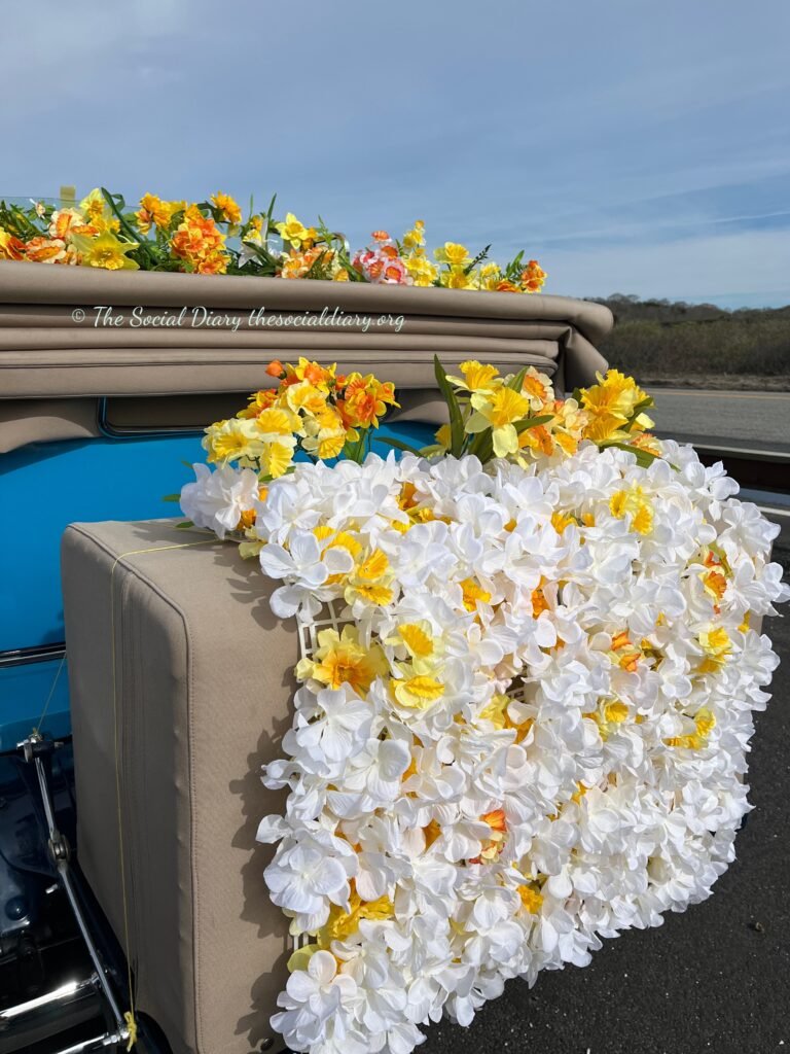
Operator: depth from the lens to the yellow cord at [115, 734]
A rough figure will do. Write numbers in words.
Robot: one hundred twenty-one centimetres
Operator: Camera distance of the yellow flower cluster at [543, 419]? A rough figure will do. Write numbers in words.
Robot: one hundred thirty-one centimetres
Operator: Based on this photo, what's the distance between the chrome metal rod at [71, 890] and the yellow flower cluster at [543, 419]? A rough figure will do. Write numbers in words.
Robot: seventy-four centimetres
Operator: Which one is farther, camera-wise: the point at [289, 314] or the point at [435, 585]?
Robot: the point at [289, 314]
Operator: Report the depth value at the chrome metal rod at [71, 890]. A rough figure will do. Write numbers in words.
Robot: one hundred twenty-six centimetres
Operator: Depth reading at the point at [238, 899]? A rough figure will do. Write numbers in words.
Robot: one hundred twelve centimetres
